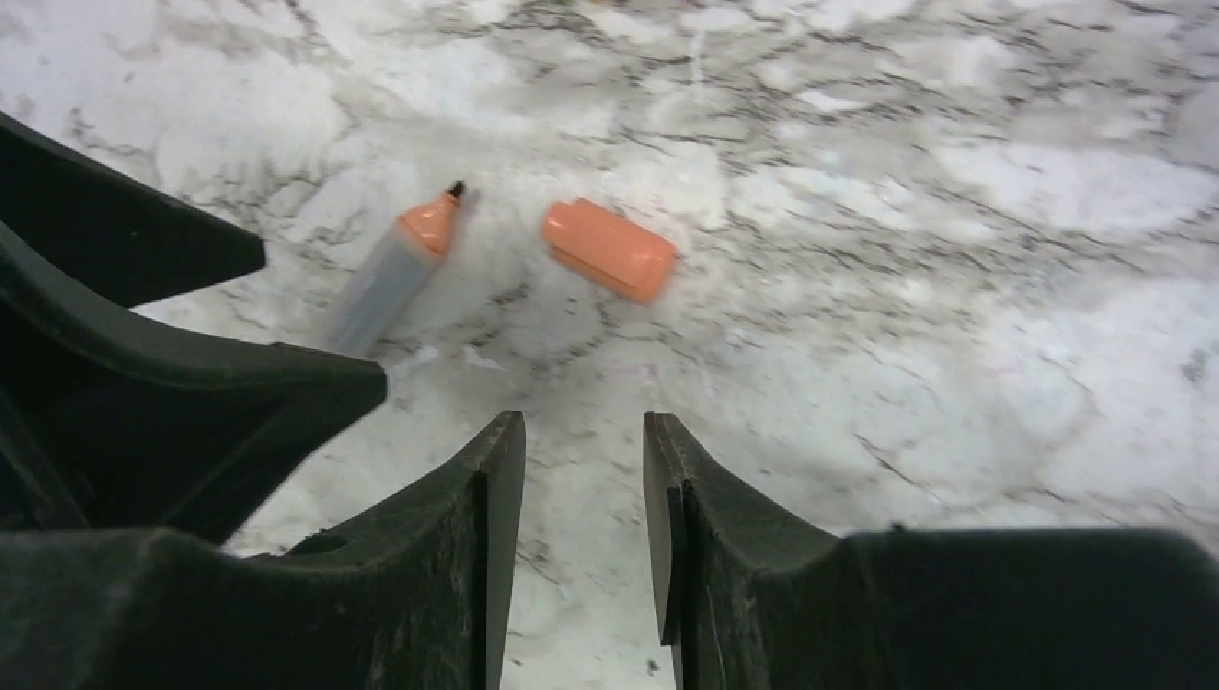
> the orange-pink cap at (620, 255) broader than 2 inches
nope
> Estimate depth: the orange-pink cap at (620, 255). (Unit: inches)
8.2 inches
> How long is it, the orange-pink cap at (620, 255) in inches?
1.8 inches
